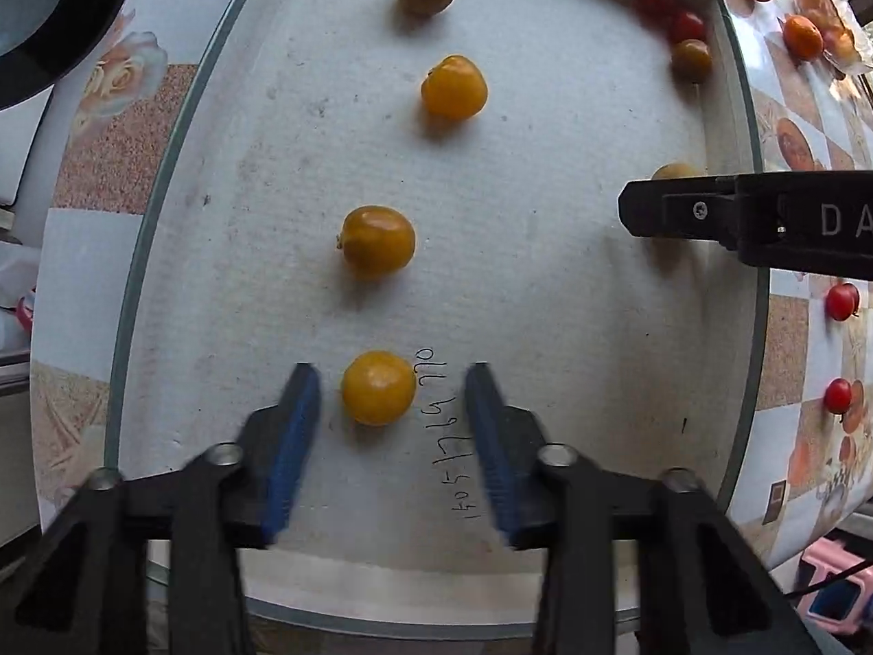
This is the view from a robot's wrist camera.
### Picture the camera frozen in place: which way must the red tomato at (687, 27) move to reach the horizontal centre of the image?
left

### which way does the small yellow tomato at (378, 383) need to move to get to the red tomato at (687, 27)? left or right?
right

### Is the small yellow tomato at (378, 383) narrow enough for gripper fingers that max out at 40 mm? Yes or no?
yes

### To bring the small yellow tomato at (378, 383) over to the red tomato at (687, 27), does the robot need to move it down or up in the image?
up

